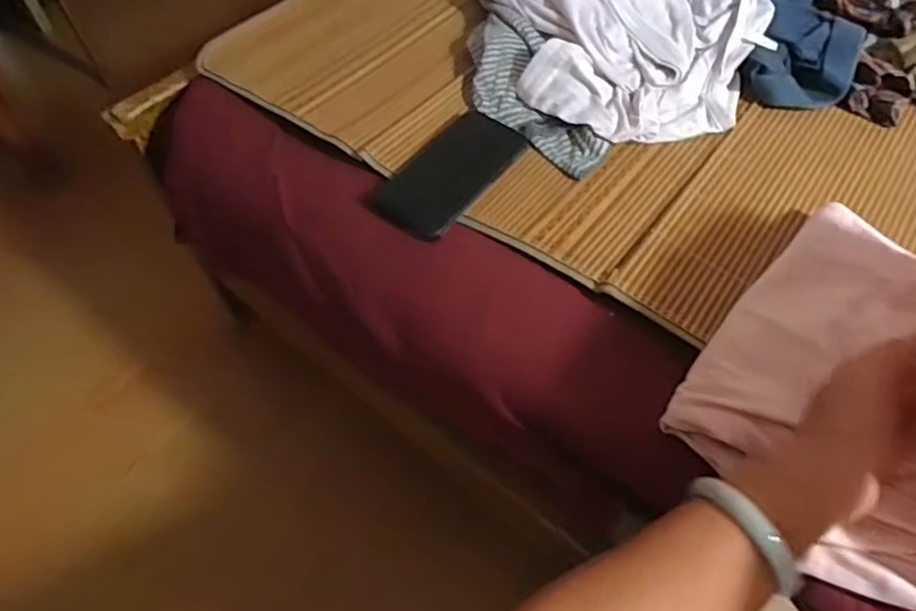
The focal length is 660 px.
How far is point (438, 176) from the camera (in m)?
0.658
